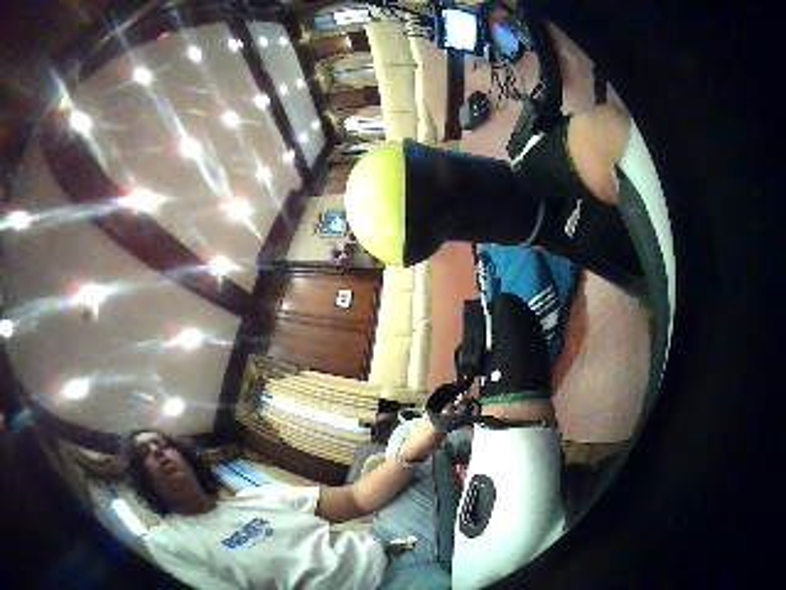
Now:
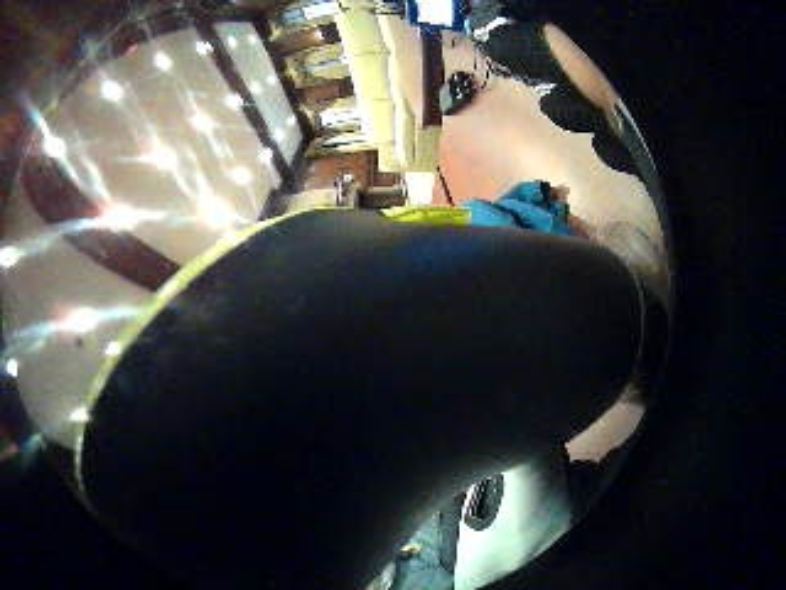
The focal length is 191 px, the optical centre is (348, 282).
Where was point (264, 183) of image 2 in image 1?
[284, 182]
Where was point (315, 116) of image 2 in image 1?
[339, 123]
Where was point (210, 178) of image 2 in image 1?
[232, 172]
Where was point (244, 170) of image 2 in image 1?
[266, 168]
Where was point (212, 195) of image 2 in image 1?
[234, 188]
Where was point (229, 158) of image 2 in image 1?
[253, 155]
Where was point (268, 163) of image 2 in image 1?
[290, 164]
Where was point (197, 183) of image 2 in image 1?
[220, 175]
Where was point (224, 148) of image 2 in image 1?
[248, 145]
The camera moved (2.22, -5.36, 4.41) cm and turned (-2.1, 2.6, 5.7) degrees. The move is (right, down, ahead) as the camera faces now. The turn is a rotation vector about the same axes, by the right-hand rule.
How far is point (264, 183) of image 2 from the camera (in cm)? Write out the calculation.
Match in image 1: (284, 182)
Lens distortion: too large to triangulate
Depth ≈ 455.4 cm
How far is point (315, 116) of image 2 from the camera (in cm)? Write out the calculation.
Match in image 1: (339, 123)
Lens distortion: too large to triangulate
Depth ≈ 508.6 cm
